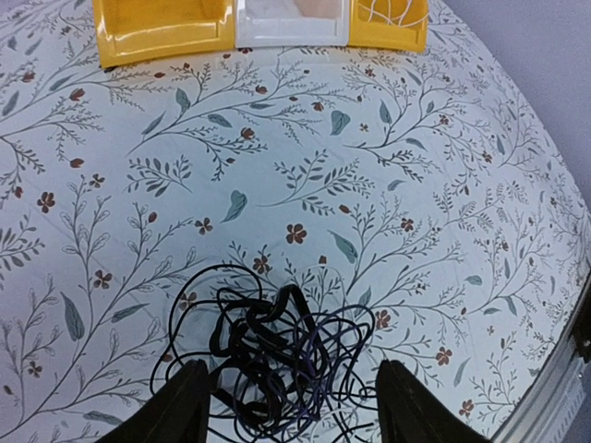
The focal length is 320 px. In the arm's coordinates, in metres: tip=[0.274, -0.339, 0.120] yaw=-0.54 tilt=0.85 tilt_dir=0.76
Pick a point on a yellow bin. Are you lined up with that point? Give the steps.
Yellow bin: at (136, 29)
Going straight down, the gripper lands at: (247, 354)
Error right in the picture ≈ -0.115 m
Error up in the picture ≈ 0.237 m
Picture right, in the arm's axes = (cos(yaw), sin(yaw)) = (cos(-0.54), sin(-0.54)) = (0.858, -0.514)
Picture up, in the arm's axes = (-sin(yaw), cos(yaw)) = (0.514, 0.858)
Move = error right * picture right + error up * picture up = -0.115 * (0.858, -0.514) + 0.237 * (0.514, 0.858) = (0.023, 0.262) m
Target = tip + move = (0.274, -0.339) + (0.023, 0.262) = (0.297, -0.077) m
Distance to move = sqrt(0.023^2 + 0.262^2) = 0.263 m
Lined up (within 0.02 m)? 0.263 >= 0.02, so no
